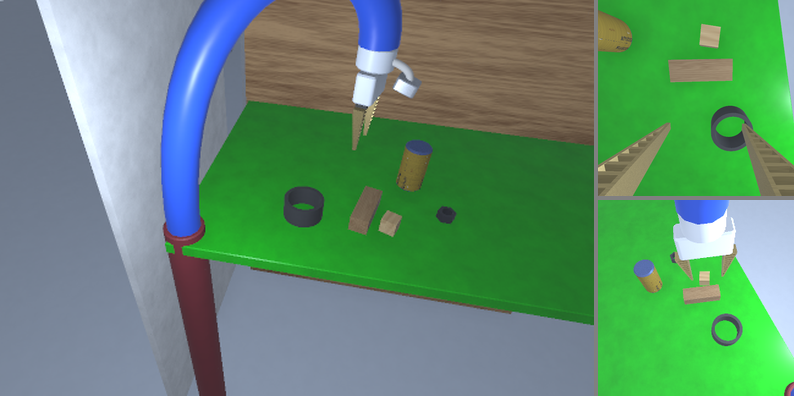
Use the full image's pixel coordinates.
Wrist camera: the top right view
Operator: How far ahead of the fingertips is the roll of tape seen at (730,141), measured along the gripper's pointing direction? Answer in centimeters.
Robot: Around 18 cm.
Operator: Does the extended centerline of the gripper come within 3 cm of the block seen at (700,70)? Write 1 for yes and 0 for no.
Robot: 0
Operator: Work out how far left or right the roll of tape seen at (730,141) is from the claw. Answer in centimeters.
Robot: 4 cm to the right.
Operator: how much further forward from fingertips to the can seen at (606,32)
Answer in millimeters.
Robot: Around 115 mm.
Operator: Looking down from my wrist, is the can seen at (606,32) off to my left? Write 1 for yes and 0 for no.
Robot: 1
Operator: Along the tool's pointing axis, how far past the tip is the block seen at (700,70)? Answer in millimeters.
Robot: Around 162 mm.
